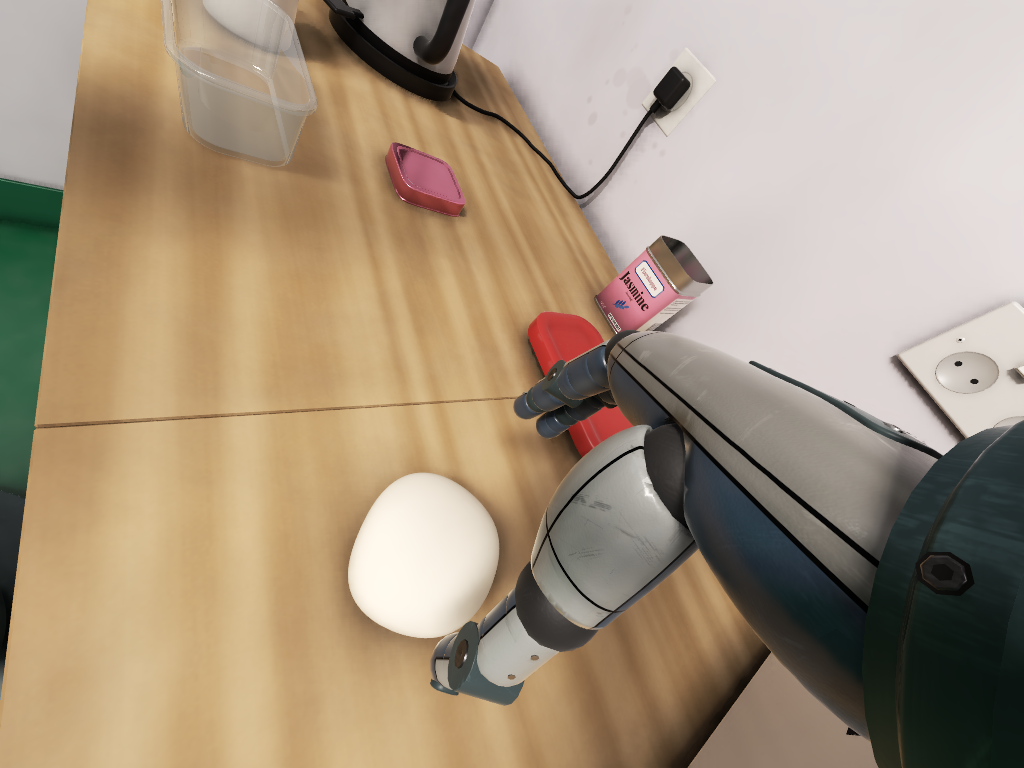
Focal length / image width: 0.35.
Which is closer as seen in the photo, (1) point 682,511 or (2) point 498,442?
(1) point 682,511

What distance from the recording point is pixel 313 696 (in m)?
0.18

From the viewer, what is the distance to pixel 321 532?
0.691ft

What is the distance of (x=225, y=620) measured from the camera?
17.3 cm

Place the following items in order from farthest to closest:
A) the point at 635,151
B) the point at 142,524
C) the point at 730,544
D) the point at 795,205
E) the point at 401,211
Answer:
the point at 635,151, the point at 795,205, the point at 401,211, the point at 142,524, the point at 730,544

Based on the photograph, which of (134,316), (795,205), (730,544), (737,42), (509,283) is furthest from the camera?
(737,42)

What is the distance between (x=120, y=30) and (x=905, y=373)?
765 mm

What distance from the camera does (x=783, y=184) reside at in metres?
0.47

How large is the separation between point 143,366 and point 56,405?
0.04 meters

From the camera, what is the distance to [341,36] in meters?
0.50

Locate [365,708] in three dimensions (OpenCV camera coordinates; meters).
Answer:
(-0.069, 0.152, 0.184)

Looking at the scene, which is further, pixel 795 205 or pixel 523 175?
pixel 523 175

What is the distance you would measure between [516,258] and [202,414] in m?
0.36

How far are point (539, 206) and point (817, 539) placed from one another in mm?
612

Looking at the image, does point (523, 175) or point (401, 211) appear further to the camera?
point (523, 175)

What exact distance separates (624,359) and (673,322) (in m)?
0.52

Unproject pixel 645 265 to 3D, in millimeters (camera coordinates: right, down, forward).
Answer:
(161, -143, 472)

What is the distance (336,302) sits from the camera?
0.29 m

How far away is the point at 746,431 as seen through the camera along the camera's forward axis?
0.215 ft

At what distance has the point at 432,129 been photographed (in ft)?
1.72

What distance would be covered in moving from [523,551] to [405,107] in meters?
0.56

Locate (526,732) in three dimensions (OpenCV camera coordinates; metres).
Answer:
(0.008, 0.193, 0.217)

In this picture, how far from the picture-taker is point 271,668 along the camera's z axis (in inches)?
6.82
